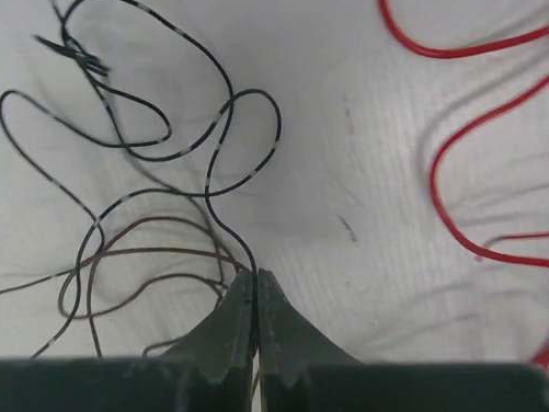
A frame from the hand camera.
The depth of the spot at pixel 174,286 is 186 mm.
Along the camera's viewing axis, the spot at pixel 415,103 is 153 mm out.
The camera is separated from the spot at pixel 452,221 by 163 mm.
A straight line from the spot at pixel 415,103 to the spot at pixel 285,83 would be 46 mm long.
From the lens, the spot at pixel 14,169 is about 178 mm away.
In this image, the depth of the spot at pixel 295,136 is roughly 161 mm.
